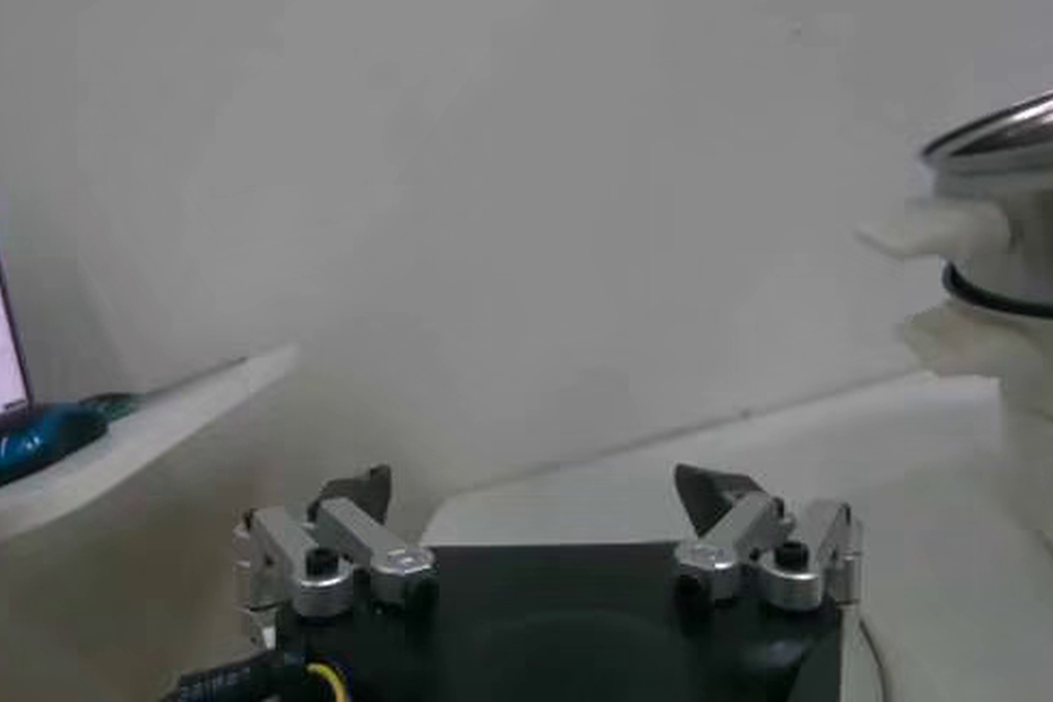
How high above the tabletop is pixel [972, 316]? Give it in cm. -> It's 14.4 cm up.
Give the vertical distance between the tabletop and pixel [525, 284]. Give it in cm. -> Its height is 18.5 cm.
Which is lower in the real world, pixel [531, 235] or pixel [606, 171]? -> It's pixel [531, 235].
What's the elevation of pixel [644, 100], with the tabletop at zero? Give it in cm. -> Its height is 31.3 cm.
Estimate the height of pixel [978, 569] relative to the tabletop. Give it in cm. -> It's 0.0 cm up.
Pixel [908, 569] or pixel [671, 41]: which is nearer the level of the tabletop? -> It's pixel [908, 569].
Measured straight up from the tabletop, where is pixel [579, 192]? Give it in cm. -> Its height is 25.3 cm.
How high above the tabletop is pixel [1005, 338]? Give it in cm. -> It's 13.7 cm up.
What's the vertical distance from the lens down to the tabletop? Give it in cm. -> The camera is at 26.5 cm.
